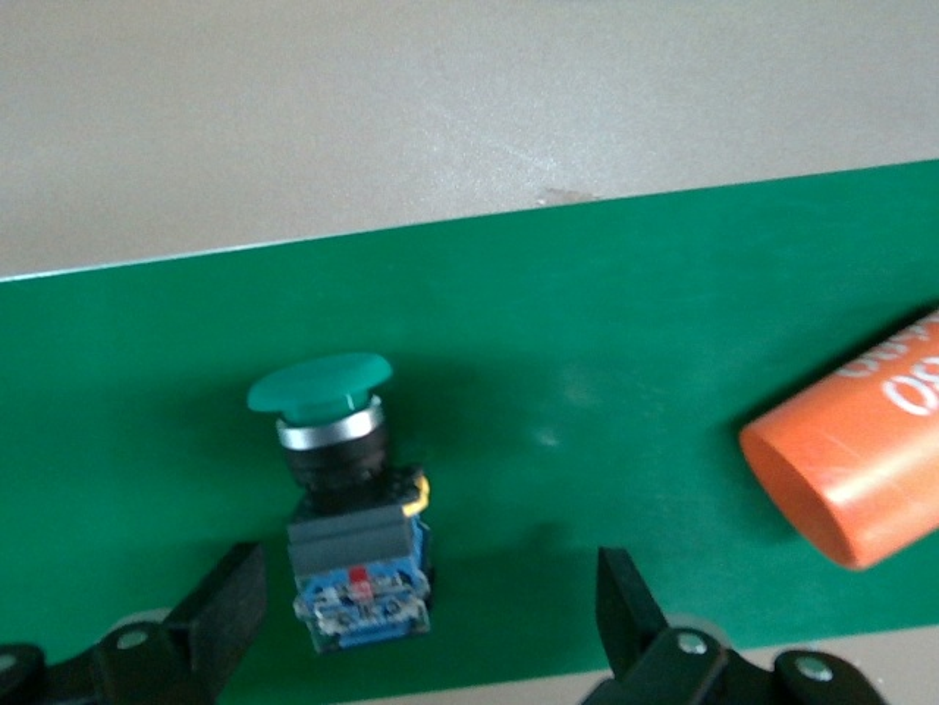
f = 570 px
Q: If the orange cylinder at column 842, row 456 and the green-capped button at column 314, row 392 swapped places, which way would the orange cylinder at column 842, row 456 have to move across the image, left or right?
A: Left.
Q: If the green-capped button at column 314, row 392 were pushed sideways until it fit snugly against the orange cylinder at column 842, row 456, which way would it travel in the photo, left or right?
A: Right.
